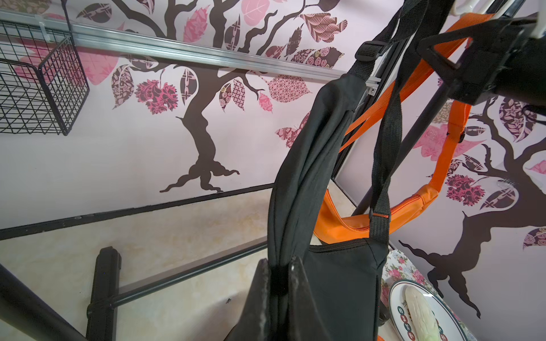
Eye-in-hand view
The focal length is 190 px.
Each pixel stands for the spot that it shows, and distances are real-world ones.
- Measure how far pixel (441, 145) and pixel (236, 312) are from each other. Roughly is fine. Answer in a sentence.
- I get 733 millimetres.
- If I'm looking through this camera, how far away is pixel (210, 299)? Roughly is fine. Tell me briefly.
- Maybe 432 millimetres.
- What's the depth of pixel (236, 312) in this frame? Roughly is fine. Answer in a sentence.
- It's about 426 millimetres away.
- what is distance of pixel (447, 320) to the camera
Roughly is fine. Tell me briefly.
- About 513 millimetres from the camera.
